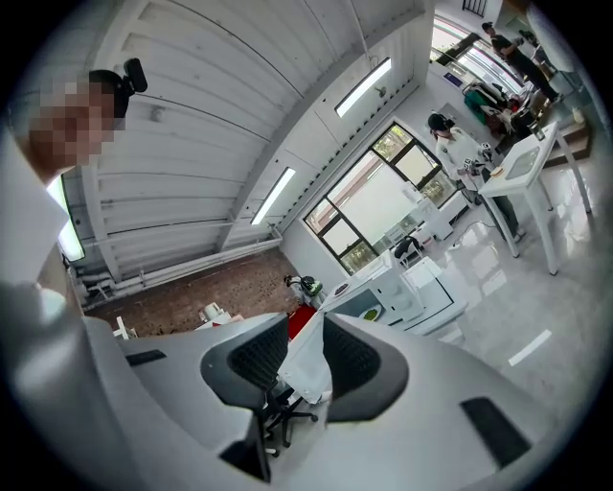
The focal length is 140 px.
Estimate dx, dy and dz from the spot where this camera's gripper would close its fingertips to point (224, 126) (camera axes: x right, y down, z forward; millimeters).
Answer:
(-864, -1311, 1055)

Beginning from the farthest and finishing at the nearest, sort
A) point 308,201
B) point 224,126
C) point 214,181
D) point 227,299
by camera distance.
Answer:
point 308,201
point 227,299
point 214,181
point 224,126

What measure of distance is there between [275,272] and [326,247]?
1.495 metres

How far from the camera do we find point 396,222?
308.8 centimetres

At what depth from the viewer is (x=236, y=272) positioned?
116.16 inches

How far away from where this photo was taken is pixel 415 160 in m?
2.606

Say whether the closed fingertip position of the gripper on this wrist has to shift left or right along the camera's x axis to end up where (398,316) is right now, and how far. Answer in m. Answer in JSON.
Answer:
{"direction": "right", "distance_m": 0.415}

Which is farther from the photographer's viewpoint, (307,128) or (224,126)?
(307,128)

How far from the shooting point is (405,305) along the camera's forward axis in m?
0.495

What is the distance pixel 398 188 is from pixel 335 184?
1.559m

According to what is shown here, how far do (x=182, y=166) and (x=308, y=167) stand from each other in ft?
7.455

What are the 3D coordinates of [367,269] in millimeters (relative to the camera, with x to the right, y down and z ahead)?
(316, 132, 717)

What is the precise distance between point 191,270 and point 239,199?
151.5 cm

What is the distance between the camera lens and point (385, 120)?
2462mm

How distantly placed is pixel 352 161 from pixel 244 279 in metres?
3.712

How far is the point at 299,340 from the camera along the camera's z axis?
1.823 ft

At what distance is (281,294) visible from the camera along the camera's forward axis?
3.360 metres

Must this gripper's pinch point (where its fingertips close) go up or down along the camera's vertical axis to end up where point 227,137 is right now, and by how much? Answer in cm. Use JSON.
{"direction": "up", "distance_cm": 126.2}

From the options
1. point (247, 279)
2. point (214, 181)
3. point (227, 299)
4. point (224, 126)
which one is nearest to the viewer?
point (224, 126)

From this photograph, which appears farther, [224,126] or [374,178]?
[374,178]

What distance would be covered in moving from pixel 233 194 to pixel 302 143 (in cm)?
140.4

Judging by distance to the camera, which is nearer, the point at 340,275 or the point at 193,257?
the point at 193,257

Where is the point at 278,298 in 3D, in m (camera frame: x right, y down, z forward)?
(-0.665, 1.268, 3.240)

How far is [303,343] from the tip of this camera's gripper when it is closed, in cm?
57.0

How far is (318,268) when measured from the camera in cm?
391.7

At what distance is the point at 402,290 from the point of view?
0.487 m

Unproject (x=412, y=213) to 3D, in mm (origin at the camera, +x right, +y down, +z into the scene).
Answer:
(2442, -721, 2884)
